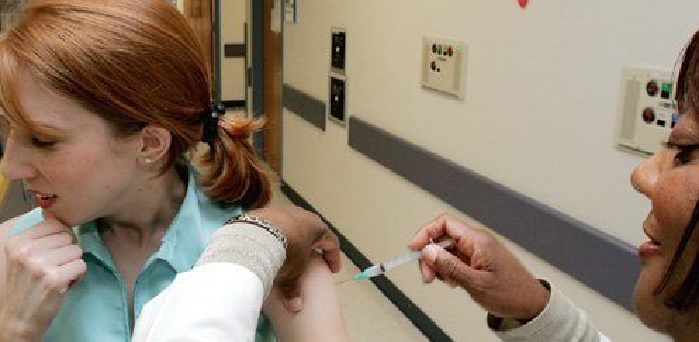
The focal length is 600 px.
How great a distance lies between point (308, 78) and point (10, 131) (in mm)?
3181

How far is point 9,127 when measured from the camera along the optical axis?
1.13 m

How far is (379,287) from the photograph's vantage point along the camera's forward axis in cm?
339

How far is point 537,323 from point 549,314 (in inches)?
1.0

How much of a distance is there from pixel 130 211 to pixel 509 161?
146 centimetres

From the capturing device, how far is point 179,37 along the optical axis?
114 cm

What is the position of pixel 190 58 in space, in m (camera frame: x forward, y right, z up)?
(1.16, -0.30, 0.21)

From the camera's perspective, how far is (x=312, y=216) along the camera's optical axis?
1.12 m

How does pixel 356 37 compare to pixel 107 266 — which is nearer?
pixel 107 266

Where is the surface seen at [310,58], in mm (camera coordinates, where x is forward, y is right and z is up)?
(4191, -272, 781)

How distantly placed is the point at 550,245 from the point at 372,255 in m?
1.55

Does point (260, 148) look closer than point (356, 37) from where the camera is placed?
No

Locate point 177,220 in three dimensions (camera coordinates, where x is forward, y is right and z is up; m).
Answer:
(1.26, -0.36, -0.10)

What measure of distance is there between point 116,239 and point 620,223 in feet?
4.64

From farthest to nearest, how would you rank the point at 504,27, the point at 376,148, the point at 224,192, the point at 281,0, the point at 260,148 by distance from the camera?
the point at 260,148 → the point at 281,0 → the point at 376,148 → the point at 504,27 → the point at 224,192

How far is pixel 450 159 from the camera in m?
2.62

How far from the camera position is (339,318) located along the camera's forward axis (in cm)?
121

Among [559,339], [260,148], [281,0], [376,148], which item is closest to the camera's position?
[559,339]

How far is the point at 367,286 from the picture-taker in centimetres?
345

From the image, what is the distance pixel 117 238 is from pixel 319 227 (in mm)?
473

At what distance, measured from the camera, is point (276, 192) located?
5.08 m

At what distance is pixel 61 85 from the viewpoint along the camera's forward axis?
3.51 feet

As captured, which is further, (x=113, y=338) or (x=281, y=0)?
(x=281, y=0)
